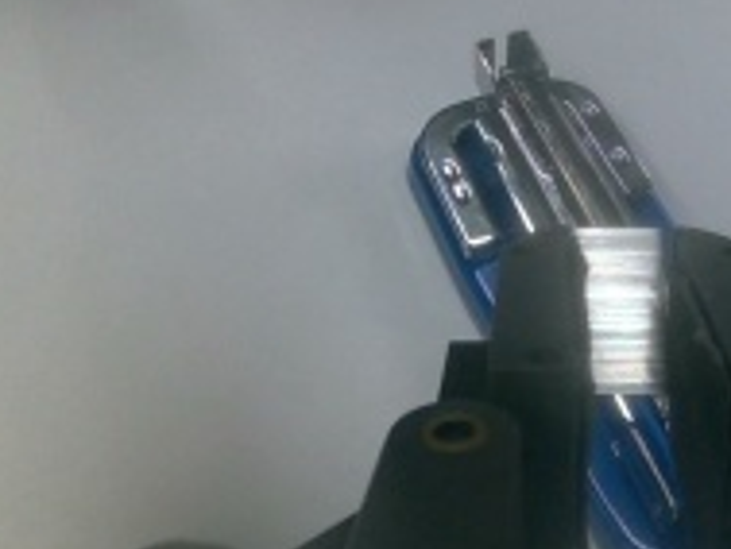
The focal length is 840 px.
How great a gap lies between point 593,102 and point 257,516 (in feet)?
0.440

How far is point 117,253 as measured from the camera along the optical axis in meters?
0.238

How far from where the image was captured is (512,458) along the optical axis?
68mm

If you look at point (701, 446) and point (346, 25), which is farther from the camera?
point (346, 25)

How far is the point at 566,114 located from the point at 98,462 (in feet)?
0.445

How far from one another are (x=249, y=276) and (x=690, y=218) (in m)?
0.119

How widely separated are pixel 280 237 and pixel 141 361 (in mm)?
46

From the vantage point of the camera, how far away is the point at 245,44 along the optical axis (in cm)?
27.7

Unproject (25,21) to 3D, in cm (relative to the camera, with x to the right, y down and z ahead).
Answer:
(-10.6, -8.2, 29.4)

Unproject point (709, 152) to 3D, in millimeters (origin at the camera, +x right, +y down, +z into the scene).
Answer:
(99, -35, 229)

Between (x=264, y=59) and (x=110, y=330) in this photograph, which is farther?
(x=264, y=59)

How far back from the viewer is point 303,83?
0.867 feet

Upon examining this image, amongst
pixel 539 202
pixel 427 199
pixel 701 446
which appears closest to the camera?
pixel 701 446

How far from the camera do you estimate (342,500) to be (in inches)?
7.58

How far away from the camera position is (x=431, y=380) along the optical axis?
205 mm

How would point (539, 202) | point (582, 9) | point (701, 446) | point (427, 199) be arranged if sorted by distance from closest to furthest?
point (701, 446)
point (539, 202)
point (427, 199)
point (582, 9)

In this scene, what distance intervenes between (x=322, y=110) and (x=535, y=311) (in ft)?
0.590

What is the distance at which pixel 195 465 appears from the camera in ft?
0.665

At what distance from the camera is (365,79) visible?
26.2cm

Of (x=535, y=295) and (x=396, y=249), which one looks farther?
(x=396, y=249)

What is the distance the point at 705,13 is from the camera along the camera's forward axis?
0.852ft

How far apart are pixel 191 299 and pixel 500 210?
0.082 m

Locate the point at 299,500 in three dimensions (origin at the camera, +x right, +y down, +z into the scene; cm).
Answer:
(-1.3, 5.0, 19.4)
